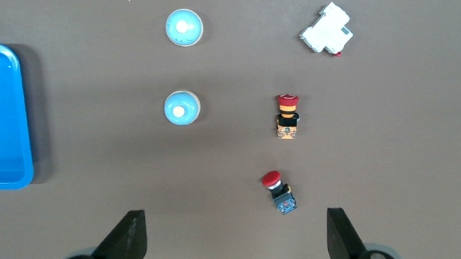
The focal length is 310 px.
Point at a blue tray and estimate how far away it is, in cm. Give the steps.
Pixel: (17, 166)
Opposite edges: (16, 57), (16, 188)
Span in the image = 188 − 57 = 131 px
True span ≈ 23.7 cm
Distance from the camera = focal length × true span / span in the image = 310 × 23.7 / 131 = 56.1 cm
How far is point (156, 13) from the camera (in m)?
0.538
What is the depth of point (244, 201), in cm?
60.8
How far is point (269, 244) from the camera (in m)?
0.627
